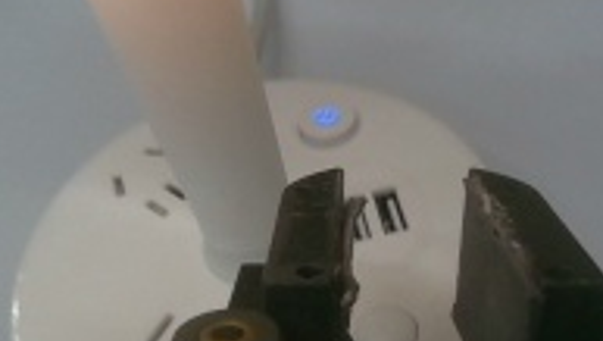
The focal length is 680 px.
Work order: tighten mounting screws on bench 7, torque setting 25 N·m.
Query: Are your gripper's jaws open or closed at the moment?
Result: They are open, with a gap between them.
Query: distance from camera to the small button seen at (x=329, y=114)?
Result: 7.1 in
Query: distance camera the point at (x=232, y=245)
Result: 5.7 in
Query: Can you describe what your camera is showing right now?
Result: My dark gripper jaws are over a round white base with a thick pale column rising from it, dark slots in its top and a raised button lit with a blue symbol.
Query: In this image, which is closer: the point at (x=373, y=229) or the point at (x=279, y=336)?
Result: the point at (x=279, y=336)
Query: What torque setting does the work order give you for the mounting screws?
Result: 25 N·m
